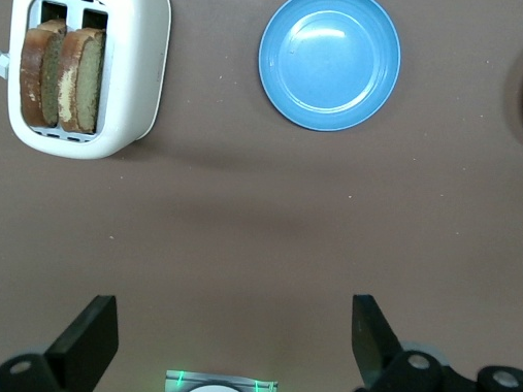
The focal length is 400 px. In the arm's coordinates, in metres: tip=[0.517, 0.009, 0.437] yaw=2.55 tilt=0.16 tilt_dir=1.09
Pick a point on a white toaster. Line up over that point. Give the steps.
White toaster: at (134, 34)
Spot straight below the gripper: (249, 120)
Error right in the image ≈ -0.114 m
Error up in the image ≈ 0.119 m
Image right, in the arm's axes = (cos(yaw), sin(yaw)) = (cos(2.55), sin(2.55)) = (-0.830, 0.558)
Image up, in the arm's axes = (-sin(yaw), cos(yaw)) = (-0.558, -0.830)
Move = error right · image right + error up · image up = -0.114 · (-0.830, 0.558) + 0.119 · (-0.558, -0.830) = (0.028, -0.162) m
Target = tip + move = (0.517, 0.009) + (0.028, -0.162) = (0.545, -0.153) m
Length of the move = √(0.028² + (-0.162)²) = 0.164 m
Lined up before moving (within 0.02 m)? 0.164 ≥ 0.02, so no
